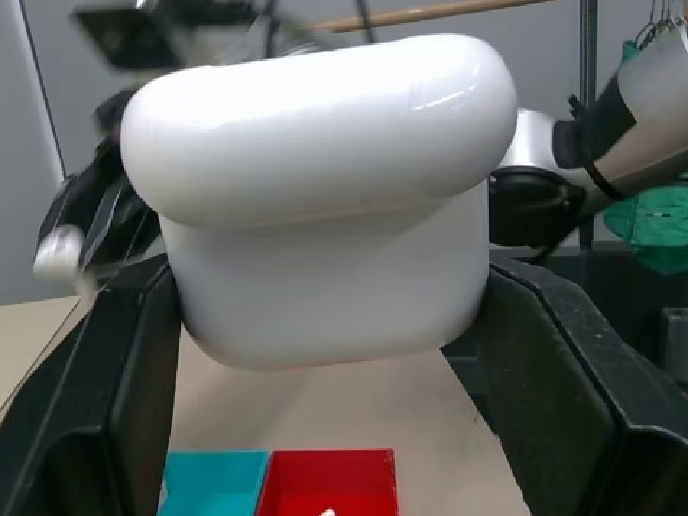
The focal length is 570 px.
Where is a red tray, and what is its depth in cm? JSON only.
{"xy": [350, 482], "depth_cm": 32.7}
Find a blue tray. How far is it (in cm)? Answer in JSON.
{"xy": [187, 515], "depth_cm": 33.4}
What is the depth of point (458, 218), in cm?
8.2
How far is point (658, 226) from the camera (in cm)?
84.0
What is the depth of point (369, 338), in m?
0.09
